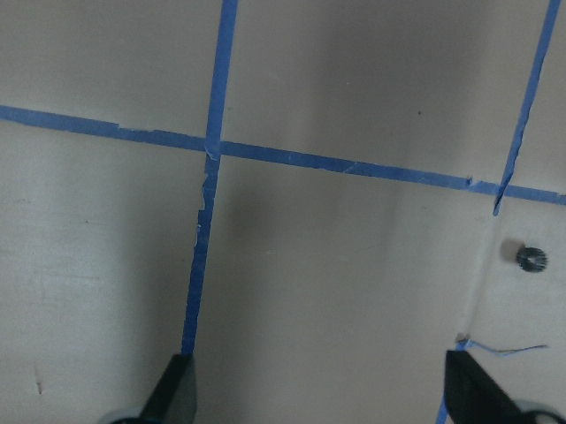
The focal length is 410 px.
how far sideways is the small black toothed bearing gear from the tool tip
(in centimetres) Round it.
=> Lining my fingers up with the small black toothed bearing gear takes a sideways move of 21 centimetres to the right.
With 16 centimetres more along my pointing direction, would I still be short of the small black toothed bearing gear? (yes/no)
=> yes
